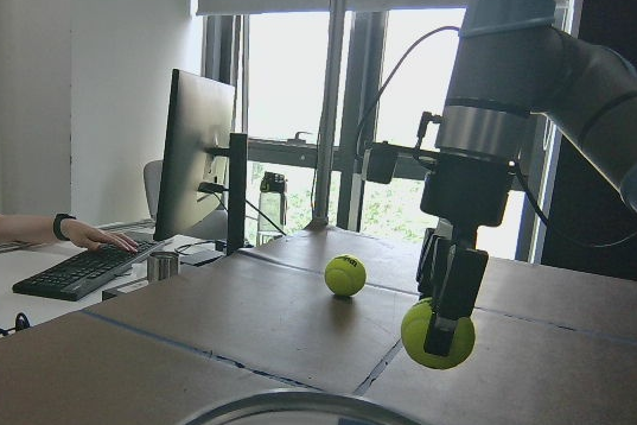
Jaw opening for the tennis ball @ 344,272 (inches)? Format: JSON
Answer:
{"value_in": 2.6}
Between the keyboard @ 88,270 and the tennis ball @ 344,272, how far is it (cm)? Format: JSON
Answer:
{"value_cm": 61.7}
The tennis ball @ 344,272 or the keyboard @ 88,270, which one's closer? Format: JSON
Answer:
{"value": "tennis ball"}
